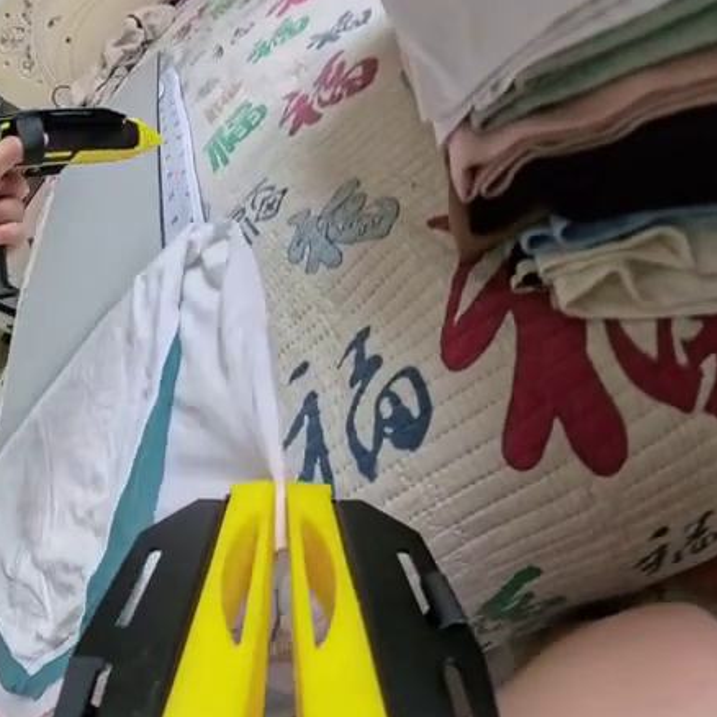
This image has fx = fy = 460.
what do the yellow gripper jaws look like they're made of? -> plastic
Hey, which is nearer the camera, the point at [288, 321] or the point at [338, 450]? -> The point at [338, 450]
Could you estimate how far the spot @ [123, 452] is from the camera? -> 39.0 centimeters
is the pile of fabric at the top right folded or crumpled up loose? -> folded and stacked
I'm wondering how far the point at [288, 321] is from the spot @ [123, 452]. -> 19.7 centimeters
If I'm looking through this camera, how far away is the point at [272, 117]? -> 57.5 centimeters
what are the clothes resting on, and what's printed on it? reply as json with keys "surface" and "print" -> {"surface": "quilted cream bed cover", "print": "chinese characters in various colours"}
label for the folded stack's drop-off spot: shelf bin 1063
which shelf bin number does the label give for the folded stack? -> the label says the folded stack goes in shelf bin 1063.
